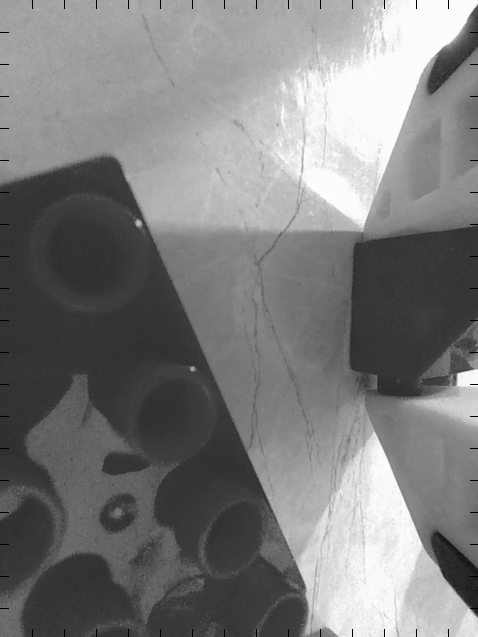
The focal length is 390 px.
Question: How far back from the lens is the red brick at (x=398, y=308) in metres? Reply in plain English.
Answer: Estimated at 0.08 m.

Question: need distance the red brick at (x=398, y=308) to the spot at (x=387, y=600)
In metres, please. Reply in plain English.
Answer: They're about 0.08 m apart.

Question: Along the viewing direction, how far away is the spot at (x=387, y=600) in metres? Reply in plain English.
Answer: Close to 0.11 m.

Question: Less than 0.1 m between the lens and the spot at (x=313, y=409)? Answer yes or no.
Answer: Yes

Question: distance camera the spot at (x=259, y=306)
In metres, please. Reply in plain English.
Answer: Somewhere near 0.07 m.

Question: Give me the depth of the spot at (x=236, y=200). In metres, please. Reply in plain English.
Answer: I'd say 0.07 m.

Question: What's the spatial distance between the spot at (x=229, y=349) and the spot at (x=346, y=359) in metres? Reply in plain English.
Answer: About 0.03 m.

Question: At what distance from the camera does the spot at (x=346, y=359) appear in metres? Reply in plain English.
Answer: The depth is 0.09 m.

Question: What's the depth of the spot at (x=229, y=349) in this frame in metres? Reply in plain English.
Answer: 0.07 m from the camera.

